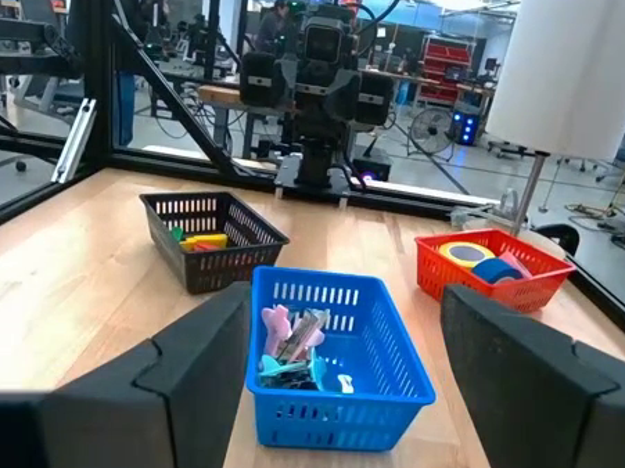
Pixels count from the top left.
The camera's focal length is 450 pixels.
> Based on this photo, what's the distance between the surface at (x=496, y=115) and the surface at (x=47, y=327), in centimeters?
53.9 centimeters
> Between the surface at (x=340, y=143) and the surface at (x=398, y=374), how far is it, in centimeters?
47.0 centimeters
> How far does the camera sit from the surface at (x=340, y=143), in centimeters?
71.8 centimeters
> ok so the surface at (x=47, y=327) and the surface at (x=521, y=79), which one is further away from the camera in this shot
The surface at (x=521, y=79)
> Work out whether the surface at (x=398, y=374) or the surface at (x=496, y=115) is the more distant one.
The surface at (x=496, y=115)
